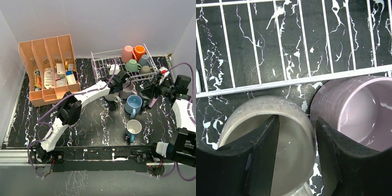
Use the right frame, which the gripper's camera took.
the cream mug at pixel (x=294, y=152) camera distance - 157 mm
the lilac mug at pixel (x=379, y=110) depth value - 208 mm
distance from the cream mug at pixel (x=294, y=152) to the lilac mug at pixel (x=379, y=110) - 130 mm
